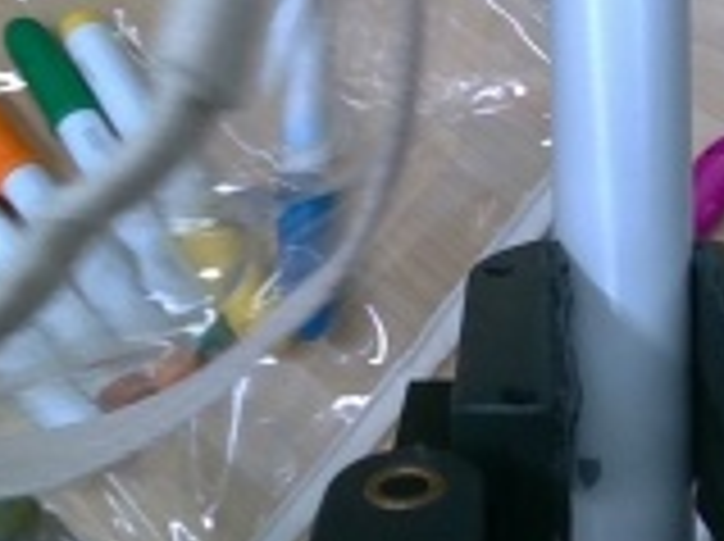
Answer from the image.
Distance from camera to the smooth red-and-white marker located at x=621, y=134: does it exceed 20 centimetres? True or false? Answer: false
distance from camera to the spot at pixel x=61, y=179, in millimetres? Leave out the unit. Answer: 343
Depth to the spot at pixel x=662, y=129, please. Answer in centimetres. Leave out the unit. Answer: 9.6
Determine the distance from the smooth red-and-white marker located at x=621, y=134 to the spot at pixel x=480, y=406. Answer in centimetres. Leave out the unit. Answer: 3.7
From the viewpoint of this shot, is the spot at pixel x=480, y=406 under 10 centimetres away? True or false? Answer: true
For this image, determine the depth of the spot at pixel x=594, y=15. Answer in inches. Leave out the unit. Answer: 3.8
